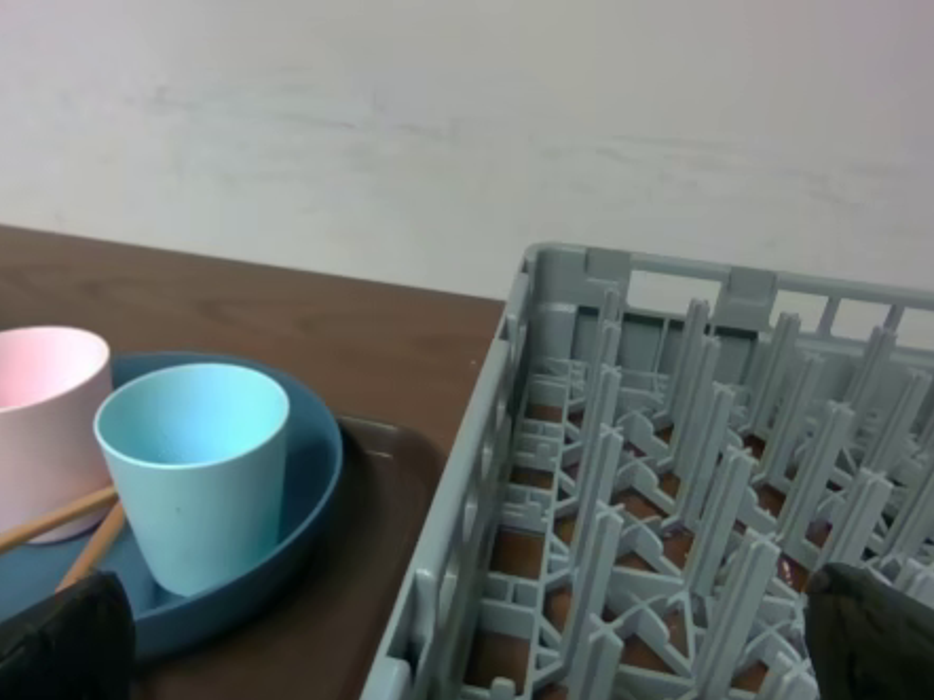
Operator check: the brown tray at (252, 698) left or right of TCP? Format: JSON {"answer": "left"}
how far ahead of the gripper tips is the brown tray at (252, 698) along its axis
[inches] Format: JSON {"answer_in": 4.7}
